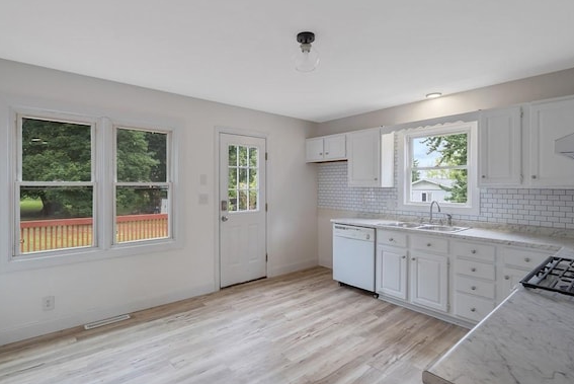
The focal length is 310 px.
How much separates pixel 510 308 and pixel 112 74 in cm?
347

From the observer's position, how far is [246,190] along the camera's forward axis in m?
4.37

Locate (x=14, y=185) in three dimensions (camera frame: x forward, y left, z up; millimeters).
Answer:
(2681, 2404, 54)

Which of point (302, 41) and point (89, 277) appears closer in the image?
point (302, 41)

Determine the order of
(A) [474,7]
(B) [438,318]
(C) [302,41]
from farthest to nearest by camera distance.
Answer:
(B) [438,318] → (C) [302,41] → (A) [474,7]

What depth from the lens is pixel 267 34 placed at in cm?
219

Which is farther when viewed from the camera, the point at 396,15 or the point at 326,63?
the point at 326,63

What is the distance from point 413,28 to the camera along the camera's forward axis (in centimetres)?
213

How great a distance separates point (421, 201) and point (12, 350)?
4.46 meters

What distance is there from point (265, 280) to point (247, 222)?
89 centimetres

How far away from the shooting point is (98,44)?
231cm

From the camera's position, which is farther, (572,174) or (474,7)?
(572,174)

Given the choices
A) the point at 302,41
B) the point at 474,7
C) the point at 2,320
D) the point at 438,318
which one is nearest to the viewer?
the point at 474,7

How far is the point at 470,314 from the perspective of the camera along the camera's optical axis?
2987 mm

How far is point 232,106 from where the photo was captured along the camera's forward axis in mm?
4140

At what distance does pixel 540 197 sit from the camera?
3.06 m

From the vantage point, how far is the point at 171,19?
1989 millimetres

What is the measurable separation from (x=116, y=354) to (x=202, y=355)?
2.31 ft

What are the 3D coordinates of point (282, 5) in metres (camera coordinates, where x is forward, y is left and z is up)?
(1.84, 0.03, 1.12)

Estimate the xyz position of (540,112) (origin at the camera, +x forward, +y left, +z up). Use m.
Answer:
(2.81, -2.27, 0.71)

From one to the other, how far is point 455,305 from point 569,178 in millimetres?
1497

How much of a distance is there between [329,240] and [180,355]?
313 cm

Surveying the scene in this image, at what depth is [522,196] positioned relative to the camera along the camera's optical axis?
3.16 m
